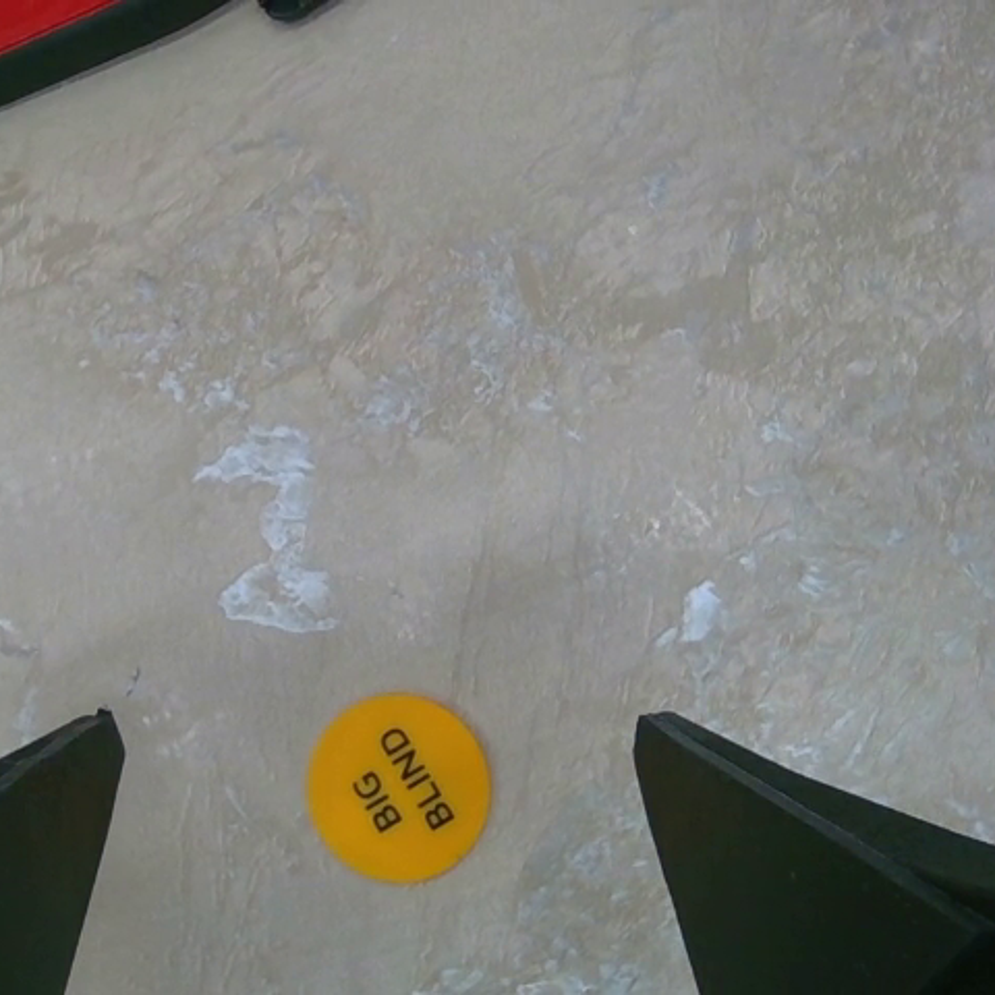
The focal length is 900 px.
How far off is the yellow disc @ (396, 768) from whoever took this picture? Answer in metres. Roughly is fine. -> 0.24 metres
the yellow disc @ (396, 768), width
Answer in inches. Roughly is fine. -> 2 inches
